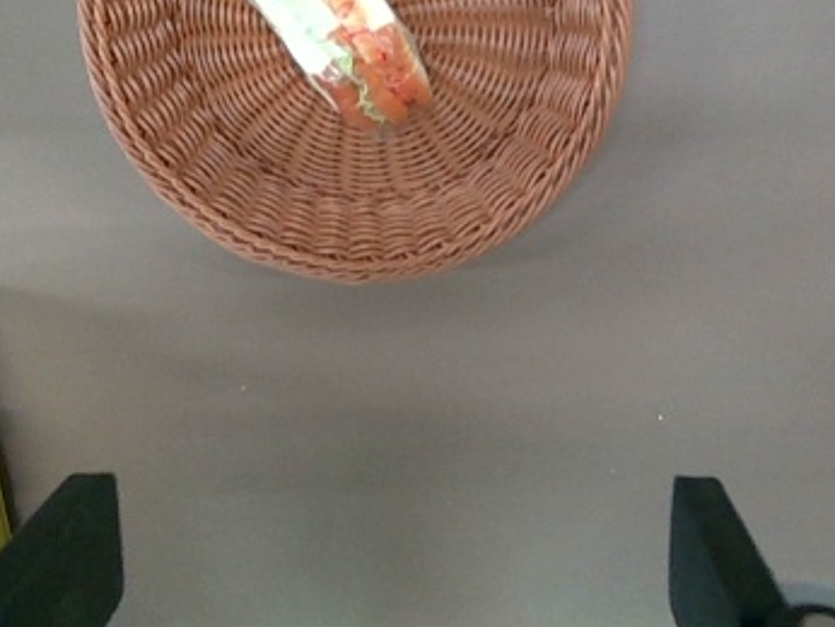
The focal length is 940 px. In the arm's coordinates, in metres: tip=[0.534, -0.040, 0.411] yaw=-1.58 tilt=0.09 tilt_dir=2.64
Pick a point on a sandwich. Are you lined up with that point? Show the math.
Sandwich: pixel (322, 1)
Where the gripper would land: (477, 112)
Gap right in the image ≈ -0.071 m
Gap up in the image ≈ 0.070 m
Image right, in the arm's axes = (cos(yaw), sin(yaw)) = (cos(-1.58), sin(-1.58)) = (-0.009, -1.000)
Image up, in the arm's axes = (-sin(yaw), cos(yaw)) = (1.000, -0.009)
Move = gap right × image right + gap up × image up = -0.071 × (-0.009, -1.000) + 0.070 × (1.000, -0.009) = (0.071, 0.070) m
Goal = tip + move = (0.534, -0.040) + (0.071, 0.070) = (0.605, 0.030) m
Length of the move = √(0.071² + 0.070²) = 0.100 m
Lined up (within 0.02 m)? 0.100 ≥ 0.02, so no
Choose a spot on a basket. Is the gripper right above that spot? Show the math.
Basket: pixel (500, 73)
Where the gripper would land: (477, 112)
Gap right in the image ≈ 0.014 m
Gap up in the image ≈ 0.023 m
Image right, in the arm's axes = (cos(yaw), sin(yaw)) = (cos(-1.58), sin(-1.58)) = (-0.009, -1.000)
Image up, in the arm's axes = (-sin(yaw), cos(yaw)) = (1.000, -0.009)
Move = gap right × image right + gap up × image up = 0.014 × (-0.009, -1.000) + 0.023 × (1.000, -0.009) = (0.023, -0.014) m
Goal = tip + move = (0.534, -0.040) + (0.023, -0.014) = (0.557, -0.054) m
Length of the move = √(0.023² + (-0.014)²) = 0.027 m
Lined up (within 0.02 m)? 0.027 ≥ 0.02, so no
